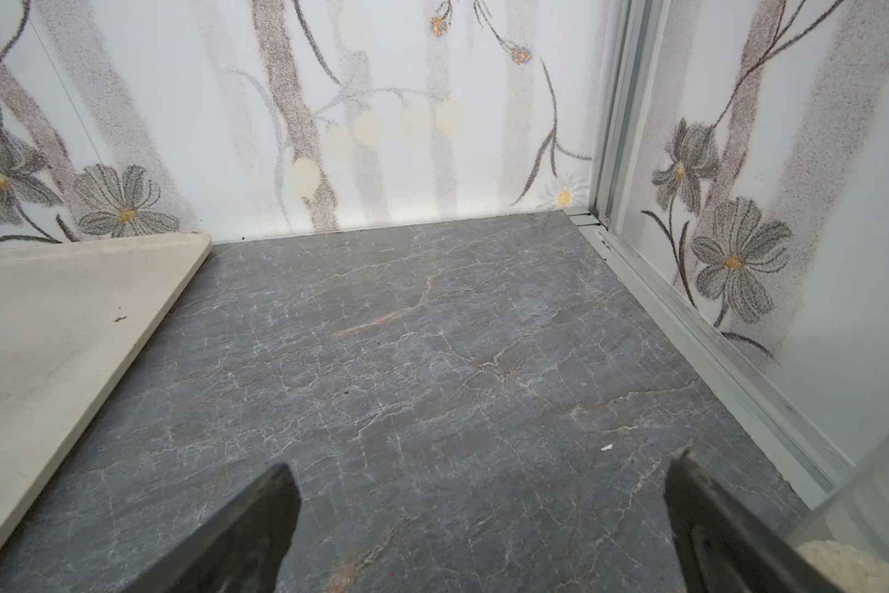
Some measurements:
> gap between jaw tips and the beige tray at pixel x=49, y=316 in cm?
The beige tray is 43.2 cm away.
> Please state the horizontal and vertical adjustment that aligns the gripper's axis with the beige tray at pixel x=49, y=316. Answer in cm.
The gripper should go 36.6 cm to the left and 8.8 cm down.
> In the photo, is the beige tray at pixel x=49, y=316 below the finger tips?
No.
